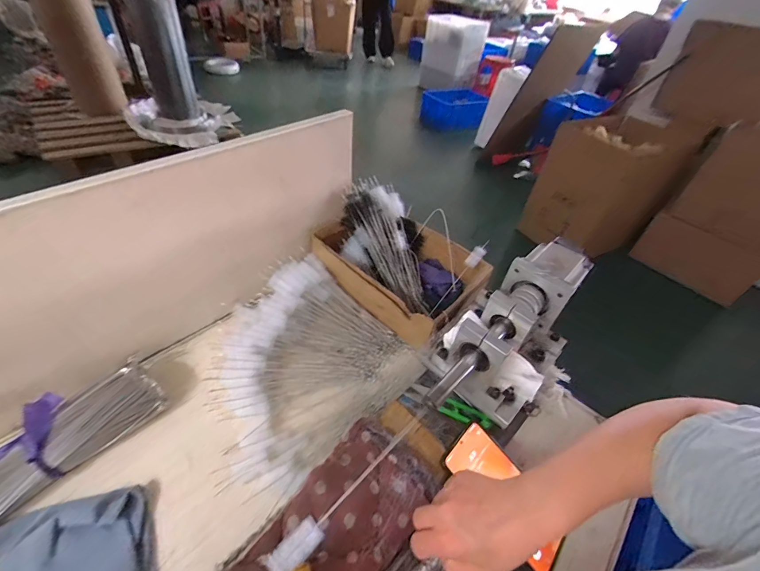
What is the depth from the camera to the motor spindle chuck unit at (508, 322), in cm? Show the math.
Edge pixels: (565, 241), (469, 405)
Real span parallel to the image plane ≈ 26.6 cm
Apparent span = √((565 − 469)² + (405 − 241)²) = 190 px
Focal length ≈ 350 px
Depth = focal length × real span / apparent span = 350 × 26.6 / 190 = 49.0 cm
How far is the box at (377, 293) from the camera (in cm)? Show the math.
Edge pixels: (329, 222), (451, 319)
Real span parallel to the image plane ≈ 27.6 cm
Apparent span = √((451 − 329)² + (319 − 222)²) = 156 px
Depth = focal length × real span / apparent span = 350 × 27.6 / 156 = 61.9 cm
